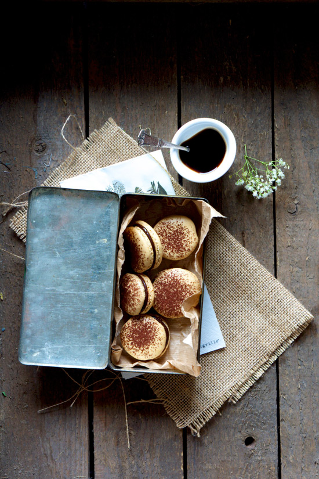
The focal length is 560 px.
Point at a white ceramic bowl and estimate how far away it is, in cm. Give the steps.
Position in the image: (191, 133)
Opposite edges: (185, 179), (220, 121)
Apparent span = √((220 − 185)² + (179 − 121)²) = 68 px
Real span ≈ 6.7 cm
Distance from the camera = focal length × real span ÷ apparent span = 560 × 6.7 ÷ 68 = 55.2 cm
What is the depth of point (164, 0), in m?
0.60
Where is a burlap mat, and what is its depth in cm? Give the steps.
Position in the image: (228, 290)
Opposite edges: (94, 132), (258, 376)
Apparent span = √((258 − 94)² + (376 − 132)²) = 294 px
Real span ≈ 31.5 cm
Distance from the camera = focal length × real span ÷ apparent span = 560 × 31.5 ÷ 294 = 60.0 cm
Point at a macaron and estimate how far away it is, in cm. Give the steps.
Position in the image: (174, 291)
Opposite edges: (159, 313), (189, 271)
Apparent span = √((189 − 159)² + (313 − 271)²) = 52 px
Real span ≈ 5.2 cm
Distance from the camera = focal length × real span ÷ apparent span = 560 × 5.2 ÷ 52 = 56.0 cm
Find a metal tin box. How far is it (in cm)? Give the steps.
Position in the image: (74, 276)
Opposite edges: (64, 366), (84, 190)
Apparent span = √((84 − 64)² + (366 − 190)²) = 177 px
Real span ≈ 17.2 cm
Distance from the camera = focal length × real span ÷ apparent span = 560 × 17.2 ÷ 177 = 54.4 cm
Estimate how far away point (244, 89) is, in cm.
61.1
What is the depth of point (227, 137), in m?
0.56
